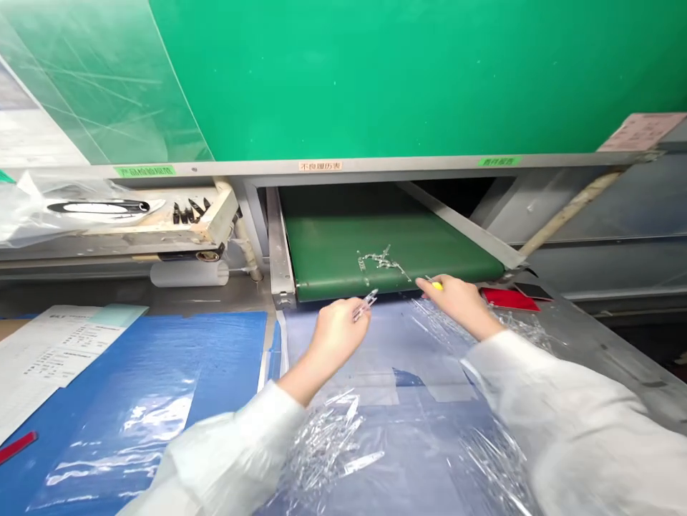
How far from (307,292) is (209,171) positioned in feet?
1.034

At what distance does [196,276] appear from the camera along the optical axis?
51.9 cm

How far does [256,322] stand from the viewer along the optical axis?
48.1 cm

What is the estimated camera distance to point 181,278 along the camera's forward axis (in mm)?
511

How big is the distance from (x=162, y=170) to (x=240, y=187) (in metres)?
0.137

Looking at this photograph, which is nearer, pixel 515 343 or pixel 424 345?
pixel 515 343

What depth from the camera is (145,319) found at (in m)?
0.463

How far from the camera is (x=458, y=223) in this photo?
1.976ft

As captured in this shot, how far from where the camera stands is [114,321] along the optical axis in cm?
44.4

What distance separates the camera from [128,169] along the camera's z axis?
0.307 m

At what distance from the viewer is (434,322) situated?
526 mm

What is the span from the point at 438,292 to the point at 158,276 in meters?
0.613

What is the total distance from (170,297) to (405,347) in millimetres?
582

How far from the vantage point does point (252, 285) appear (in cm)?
58.8

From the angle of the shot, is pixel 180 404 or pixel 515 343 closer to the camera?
pixel 515 343

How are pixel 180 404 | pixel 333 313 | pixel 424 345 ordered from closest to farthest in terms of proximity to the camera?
1. pixel 333 313
2. pixel 180 404
3. pixel 424 345

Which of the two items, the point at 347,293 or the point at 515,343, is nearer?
the point at 515,343

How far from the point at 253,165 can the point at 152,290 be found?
1.753 ft

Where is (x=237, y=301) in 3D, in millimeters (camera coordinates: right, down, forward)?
(-268, 147, 533)

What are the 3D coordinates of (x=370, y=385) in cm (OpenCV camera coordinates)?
(4.4, 28.9, 39.2)

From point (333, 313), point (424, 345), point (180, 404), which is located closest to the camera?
point (333, 313)

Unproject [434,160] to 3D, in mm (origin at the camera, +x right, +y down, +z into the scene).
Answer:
(147, -214, 403)

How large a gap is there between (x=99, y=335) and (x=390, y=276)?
64.3 cm
